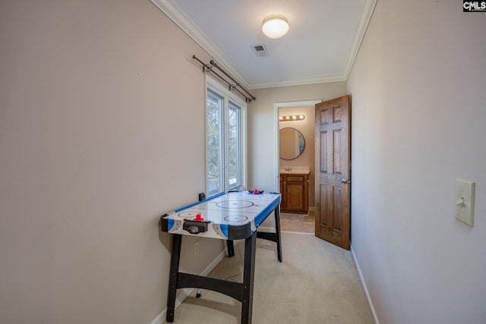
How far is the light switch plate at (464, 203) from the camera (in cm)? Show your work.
Edge pixels: (465, 180), (464, 223)
True size: about 12.7 cm
Size in pixels = sqrt((465 - 464)^2 + (223 - 180)^2) = 43 px
Focal length: about 230 px
Depth = focal length * true size / size in pixels = 230 * 12.7 / 43 = 67.9 cm
